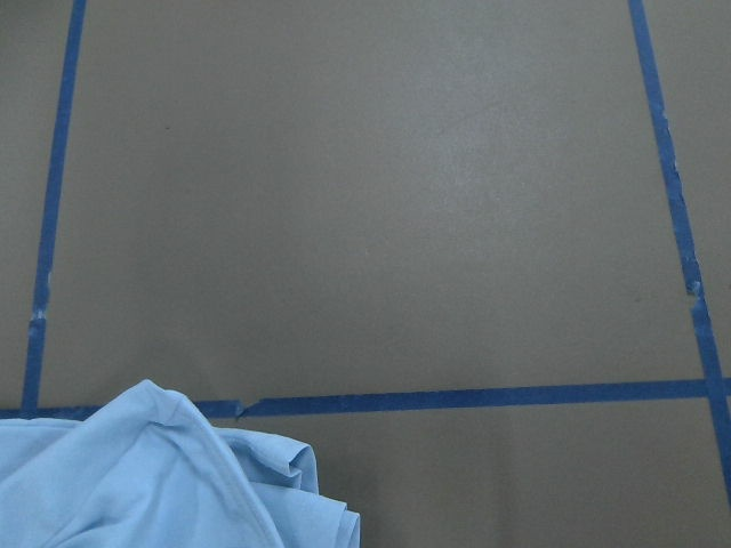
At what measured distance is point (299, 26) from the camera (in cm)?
37.7

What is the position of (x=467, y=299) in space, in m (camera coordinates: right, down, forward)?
(0.060, 0.016, 0.317)

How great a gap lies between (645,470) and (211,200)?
0.301 m

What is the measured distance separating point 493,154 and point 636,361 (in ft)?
0.498

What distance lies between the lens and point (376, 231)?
1.088ft

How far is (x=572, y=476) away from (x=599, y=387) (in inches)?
2.02

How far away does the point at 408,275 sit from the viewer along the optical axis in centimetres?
32.3

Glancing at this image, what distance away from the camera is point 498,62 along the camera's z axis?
1.185ft

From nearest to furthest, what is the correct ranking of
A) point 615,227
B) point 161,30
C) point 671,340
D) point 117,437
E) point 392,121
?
1. point 117,437
2. point 671,340
3. point 615,227
4. point 392,121
5. point 161,30

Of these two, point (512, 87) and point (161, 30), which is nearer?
point (512, 87)

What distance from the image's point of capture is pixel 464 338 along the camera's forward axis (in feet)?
1.019

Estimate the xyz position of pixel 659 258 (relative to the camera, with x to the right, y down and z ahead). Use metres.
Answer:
(0.176, -0.008, 0.318)

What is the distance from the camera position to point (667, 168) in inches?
13.14

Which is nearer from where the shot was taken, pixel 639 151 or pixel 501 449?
pixel 501 449

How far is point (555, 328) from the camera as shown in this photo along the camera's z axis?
310 millimetres

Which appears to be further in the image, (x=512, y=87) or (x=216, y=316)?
(x=512, y=87)

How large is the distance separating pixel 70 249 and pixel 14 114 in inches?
4.53

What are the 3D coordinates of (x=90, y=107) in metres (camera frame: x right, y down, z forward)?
(-0.192, -0.114, 0.366)

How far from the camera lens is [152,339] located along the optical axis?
31.9 centimetres

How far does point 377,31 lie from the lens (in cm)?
37.3

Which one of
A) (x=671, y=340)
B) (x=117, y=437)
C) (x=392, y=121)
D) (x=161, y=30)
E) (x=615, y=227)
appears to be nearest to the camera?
(x=117, y=437)

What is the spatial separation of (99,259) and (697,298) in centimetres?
36.5

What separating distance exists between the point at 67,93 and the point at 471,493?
0.373 meters
